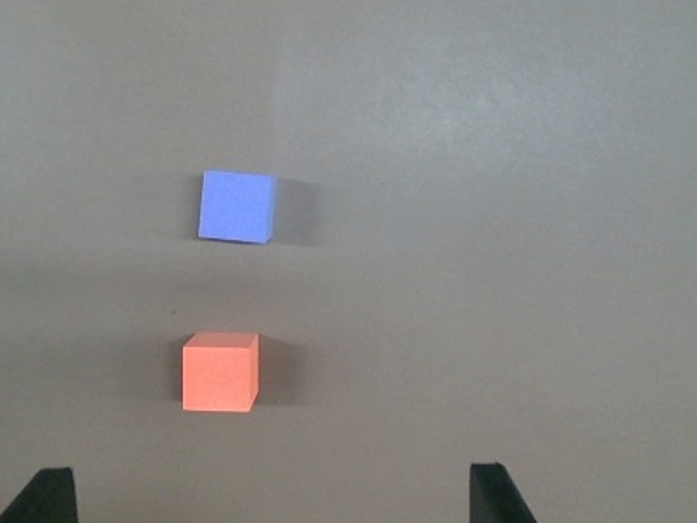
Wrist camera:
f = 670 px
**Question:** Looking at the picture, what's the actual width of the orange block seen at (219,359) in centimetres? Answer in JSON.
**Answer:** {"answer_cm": 6.8}

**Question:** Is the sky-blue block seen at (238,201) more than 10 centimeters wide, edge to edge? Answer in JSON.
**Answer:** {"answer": false}

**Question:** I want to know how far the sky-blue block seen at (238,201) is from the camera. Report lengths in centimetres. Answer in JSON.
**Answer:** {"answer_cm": 59.9}

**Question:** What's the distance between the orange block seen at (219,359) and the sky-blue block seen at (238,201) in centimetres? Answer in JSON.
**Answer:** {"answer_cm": 14.7}

